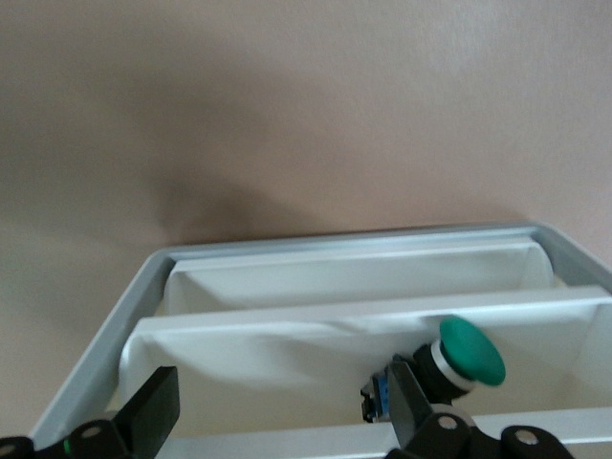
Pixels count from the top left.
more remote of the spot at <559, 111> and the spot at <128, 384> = The spot at <559, 111>
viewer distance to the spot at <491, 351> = 18.2 centimeters
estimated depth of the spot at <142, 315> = 21.5 centimeters
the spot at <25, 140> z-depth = 23.4 centimeters
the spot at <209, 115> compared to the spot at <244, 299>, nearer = The spot at <209, 115>
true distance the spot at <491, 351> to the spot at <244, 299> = 16.0 centimeters
